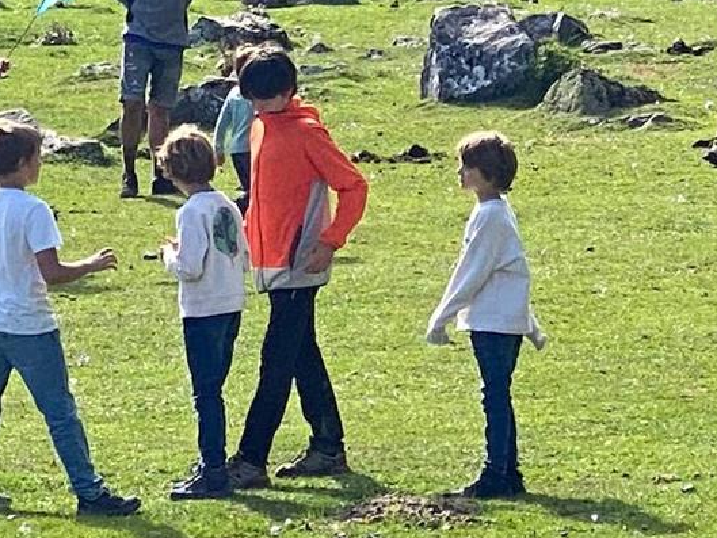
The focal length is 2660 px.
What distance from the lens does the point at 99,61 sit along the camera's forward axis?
3846 centimetres

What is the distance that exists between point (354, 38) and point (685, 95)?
23.3 ft

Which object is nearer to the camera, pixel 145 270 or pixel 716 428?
pixel 716 428

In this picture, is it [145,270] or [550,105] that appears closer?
[145,270]

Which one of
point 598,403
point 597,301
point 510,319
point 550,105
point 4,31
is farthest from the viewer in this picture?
point 4,31

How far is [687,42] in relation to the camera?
1502 inches

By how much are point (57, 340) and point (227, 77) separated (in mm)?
16806

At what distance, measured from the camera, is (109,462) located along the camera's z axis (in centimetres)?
1709

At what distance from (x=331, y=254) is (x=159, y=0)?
42.2 ft

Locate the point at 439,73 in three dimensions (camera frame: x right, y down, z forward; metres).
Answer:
(1.07, -2.57, 35.01)

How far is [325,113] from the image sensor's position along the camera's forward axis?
3462 cm

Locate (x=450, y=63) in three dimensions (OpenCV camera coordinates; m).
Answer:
(1.21, -2.71, 34.97)

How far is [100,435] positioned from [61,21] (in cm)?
2463

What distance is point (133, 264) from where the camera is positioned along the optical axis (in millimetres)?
25814

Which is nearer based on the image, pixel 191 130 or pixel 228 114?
pixel 191 130

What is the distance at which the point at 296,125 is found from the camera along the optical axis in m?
16.1

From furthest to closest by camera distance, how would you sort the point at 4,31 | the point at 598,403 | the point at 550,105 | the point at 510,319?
1. the point at 4,31
2. the point at 550,105
3. the point at 598,403
4. the point at 510,319

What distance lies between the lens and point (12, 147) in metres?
15.2

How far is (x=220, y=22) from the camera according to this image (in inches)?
1522

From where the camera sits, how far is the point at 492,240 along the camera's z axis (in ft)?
51.4

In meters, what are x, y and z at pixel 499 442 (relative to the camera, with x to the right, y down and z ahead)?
(0.83, 1.02, 15.63)

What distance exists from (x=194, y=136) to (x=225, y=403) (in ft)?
13.4

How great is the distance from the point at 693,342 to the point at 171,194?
9.95 meters
